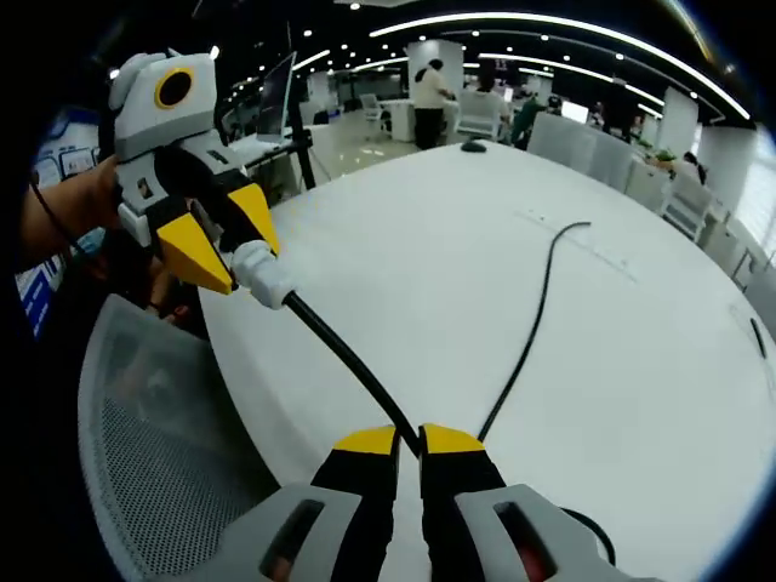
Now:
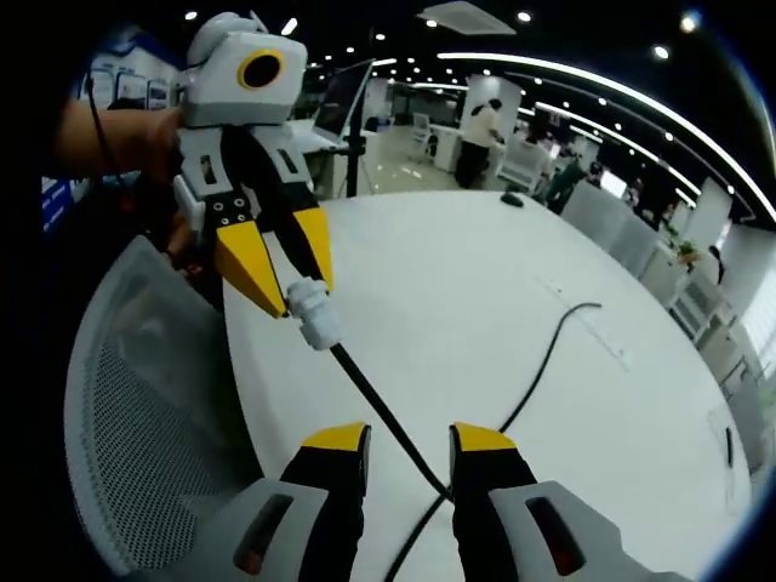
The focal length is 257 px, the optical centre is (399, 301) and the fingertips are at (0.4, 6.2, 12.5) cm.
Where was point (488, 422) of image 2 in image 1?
[496, 370]
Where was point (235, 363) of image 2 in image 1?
[228, 378]
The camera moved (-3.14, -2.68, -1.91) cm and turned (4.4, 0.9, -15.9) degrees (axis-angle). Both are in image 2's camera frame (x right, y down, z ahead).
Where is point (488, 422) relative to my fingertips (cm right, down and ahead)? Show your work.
In image 1: (496, 370)
Lens distortion: too large to triangulate
Depth by eye ≈ 26.5 cm
Right of the camera ≈ 10.4 cm
Down from the camera ≈ 14.2 cm
Offset = (right, down, depth) - fingertips = (10.4, 14.2, 26.5) - (0.4, 6.2, 12.5) = (10.0, 8.0, 14.0) cm
If I closed now, would that point be between the fingertips? no
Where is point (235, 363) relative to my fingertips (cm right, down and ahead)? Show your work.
In image 1: (228, 378)
Lens distortion: too large to triangulate
Depth by eye ≈ 26.2 cm
Right of the camera ≈ -20.0 cm
Down from the camera ≈ 7.5 cm
Offset = (right, down, depth) - fingertips = (-20.0, 7.5, 26.2) - (0.4, 6.2, 12.5) = (-20.4, 1.3, 13.7) cm
If I closed now, would that point be between the fingertips? no
